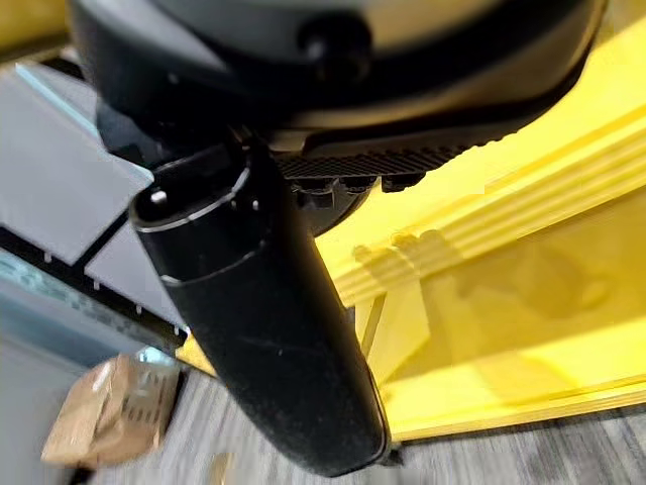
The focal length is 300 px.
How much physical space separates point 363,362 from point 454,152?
0.211 feet

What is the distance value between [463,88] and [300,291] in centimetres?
5.1

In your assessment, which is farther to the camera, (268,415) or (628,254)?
(628,254)

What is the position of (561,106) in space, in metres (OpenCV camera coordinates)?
(0.172, -0.105, 0.221)

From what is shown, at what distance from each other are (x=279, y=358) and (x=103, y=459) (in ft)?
5.679

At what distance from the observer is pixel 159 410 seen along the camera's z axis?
1362 mm

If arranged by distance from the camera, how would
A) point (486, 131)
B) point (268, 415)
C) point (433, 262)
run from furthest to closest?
point (433, 262), point (268, 415), point (486, 131)

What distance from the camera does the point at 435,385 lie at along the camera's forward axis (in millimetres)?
556

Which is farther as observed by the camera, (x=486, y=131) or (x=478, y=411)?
(x=478, y=411)

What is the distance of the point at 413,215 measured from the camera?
264 mm

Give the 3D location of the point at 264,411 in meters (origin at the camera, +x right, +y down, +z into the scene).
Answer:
(-0.017, 0.045, 0.084)

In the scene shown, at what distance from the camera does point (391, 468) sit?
698 mm

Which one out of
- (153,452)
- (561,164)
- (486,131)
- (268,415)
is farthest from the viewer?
(153,452)

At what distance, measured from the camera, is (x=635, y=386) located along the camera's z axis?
387mm

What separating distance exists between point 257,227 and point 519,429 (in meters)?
0.749

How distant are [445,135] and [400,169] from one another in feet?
0.054

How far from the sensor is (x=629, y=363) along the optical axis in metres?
0.400

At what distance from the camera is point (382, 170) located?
79mm

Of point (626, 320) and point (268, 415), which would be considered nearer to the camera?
point (268, 415)

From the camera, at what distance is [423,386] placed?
56.9cm

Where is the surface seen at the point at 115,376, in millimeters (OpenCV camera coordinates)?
(-916, 549, 1320)

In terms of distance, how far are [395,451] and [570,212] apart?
69.4 centimetres

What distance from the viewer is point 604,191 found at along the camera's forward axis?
0.206 meters
